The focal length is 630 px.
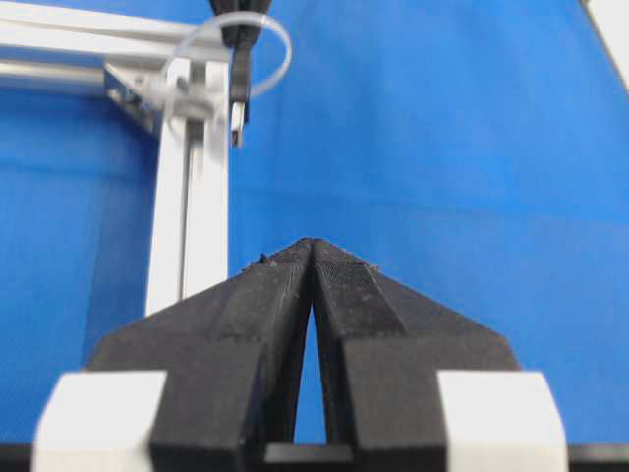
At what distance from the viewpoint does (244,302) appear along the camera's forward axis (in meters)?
0.093

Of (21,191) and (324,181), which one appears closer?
(21,191)

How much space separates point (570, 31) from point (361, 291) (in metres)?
0.437

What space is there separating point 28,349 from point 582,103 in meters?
0.360

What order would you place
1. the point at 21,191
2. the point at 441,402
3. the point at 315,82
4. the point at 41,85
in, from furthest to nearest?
1. the point at 315,82
2. the point at 41,85
3. the point at 21,191
4. the point at 441,402

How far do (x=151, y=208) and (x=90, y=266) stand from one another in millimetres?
39

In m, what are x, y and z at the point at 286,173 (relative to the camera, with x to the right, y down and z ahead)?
(-0.009, -0.030, 0.317)

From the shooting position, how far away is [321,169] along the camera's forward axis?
1.065 ft

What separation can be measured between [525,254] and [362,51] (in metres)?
0.162

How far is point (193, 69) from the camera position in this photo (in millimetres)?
309

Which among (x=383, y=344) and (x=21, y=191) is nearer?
(x=383, y=344)

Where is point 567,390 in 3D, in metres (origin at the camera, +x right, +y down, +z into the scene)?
(0.118, 0.071, 0.277)

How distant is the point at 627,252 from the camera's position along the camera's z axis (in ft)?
1.115

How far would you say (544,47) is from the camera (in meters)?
0.440

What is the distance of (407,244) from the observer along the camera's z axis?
1.010 ft

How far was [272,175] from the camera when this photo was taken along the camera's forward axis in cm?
31.5

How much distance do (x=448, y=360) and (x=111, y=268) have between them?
0.216 m

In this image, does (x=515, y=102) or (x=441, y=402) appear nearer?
(x=441, y=402)

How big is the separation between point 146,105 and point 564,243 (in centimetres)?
22.7

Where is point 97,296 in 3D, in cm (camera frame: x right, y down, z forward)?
(-8.4, 2.6, 25.4)

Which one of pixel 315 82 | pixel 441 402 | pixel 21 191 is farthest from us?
pixel 315 82

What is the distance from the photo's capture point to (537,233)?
332mm

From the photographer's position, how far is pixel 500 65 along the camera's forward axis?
0.415 metres
